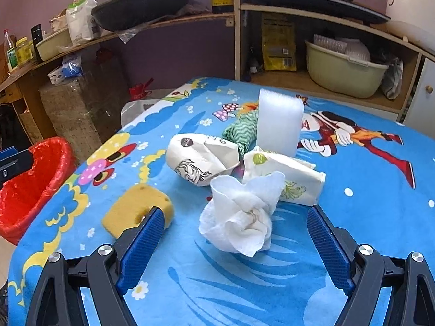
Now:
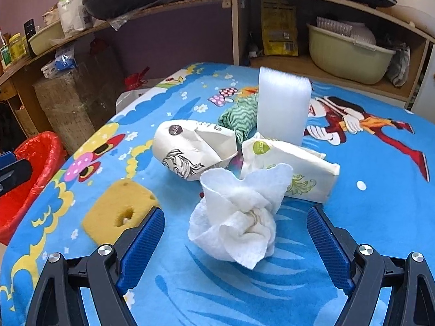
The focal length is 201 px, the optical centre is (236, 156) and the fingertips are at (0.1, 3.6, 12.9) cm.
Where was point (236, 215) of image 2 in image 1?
[239, 213]
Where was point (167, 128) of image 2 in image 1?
[179, 140]
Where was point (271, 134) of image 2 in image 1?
[268, 147]
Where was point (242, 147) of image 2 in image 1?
[244, 158]
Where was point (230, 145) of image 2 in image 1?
[233, 156]
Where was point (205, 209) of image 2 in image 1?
[212, 209]
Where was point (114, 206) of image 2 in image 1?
[133, 207]
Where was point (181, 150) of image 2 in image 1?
[191, 160]
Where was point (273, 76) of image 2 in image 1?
[271, 97]
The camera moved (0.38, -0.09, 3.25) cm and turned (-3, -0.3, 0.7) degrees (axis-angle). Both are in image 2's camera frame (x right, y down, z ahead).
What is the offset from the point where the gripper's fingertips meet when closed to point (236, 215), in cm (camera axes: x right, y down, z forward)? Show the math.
In image 1: (239, 213)
Lens distortion: small
With the camera's turn undone = (239, 213) rotated by (3, 0.3, -0.7) degrees = (241, 202)
Shift in y = 202 - 215 = -13 px
Pixels from centre = 202 - 156 = 46 px
Depth = (focal length * move down - pixels from centre * move ahead) / shift = (201 * (-0.09) - 46 * 3.25) / (-13) = (-18.09 - 149.5) / (-13) = -167.59 / (-13) = 12.9 cm
Right of the camera = (x - centre x) * depth / focal length = (236 - 236) * 12.9 / 201 = 0.0 cm
Down from the camera = (y - centre y) * depth / focal length = (215 - 156) * 12.9 / 201 = 3.8 cm
Offset = (right, down, depth) - fingertips = (0.0, 3.8, 12.9) - (0.1, 3.6, 12.9) = (-0.1, 0.2, 0.0) cm
Between the fingers? yes
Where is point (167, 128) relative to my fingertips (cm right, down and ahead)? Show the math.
In image 1: (179, 140)
Lens distortion: too large to triangulate
Depth by eye ~ 18.3 cm
Right of the camera ~ -6.7 cm
Down from the camera ~ -2.7 cm
Offset = (right, down, depth) - fingertips = (-6.7, -2.7, 18.3) - (0.1, 3.6, 12.9) = (-6.8, -6.3, 5.4) cm
Between the fingers? no
